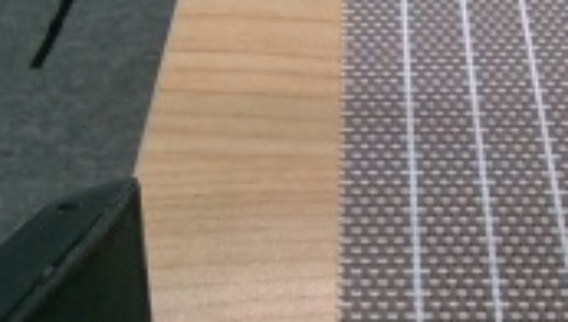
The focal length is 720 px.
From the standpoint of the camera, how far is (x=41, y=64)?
1065mm

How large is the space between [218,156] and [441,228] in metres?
0.04

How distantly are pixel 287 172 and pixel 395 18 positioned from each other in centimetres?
4.4

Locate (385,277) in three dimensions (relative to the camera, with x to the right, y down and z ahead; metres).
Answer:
(0.017, 0.020, 0.118)

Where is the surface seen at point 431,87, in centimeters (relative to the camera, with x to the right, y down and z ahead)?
(2.9, -1.5, 13.9)

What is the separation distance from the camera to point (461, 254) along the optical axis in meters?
0.12

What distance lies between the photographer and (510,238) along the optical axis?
11.9 centimetres

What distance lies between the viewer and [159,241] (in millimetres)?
127

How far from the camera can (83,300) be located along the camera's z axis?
0.259ft

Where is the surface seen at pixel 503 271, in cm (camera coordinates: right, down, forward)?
(3.7, 1.9, 11.6)

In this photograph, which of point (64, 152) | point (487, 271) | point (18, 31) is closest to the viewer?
point (487, 271)

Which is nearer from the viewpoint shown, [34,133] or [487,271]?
[487,271]

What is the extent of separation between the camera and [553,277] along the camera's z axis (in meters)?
0.11

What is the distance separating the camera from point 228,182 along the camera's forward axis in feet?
0.43

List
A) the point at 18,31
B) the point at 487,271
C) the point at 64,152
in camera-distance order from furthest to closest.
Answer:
the point at 18,31 > the point at 64,152 > the point at 487,271

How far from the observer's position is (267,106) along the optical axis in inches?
5.55

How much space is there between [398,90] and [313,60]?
1.9 cm

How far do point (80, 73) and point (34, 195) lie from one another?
203mm

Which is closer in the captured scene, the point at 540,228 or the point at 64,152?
the point at 540,228

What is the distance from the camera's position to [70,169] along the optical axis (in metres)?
0.95

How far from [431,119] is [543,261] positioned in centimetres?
3.5
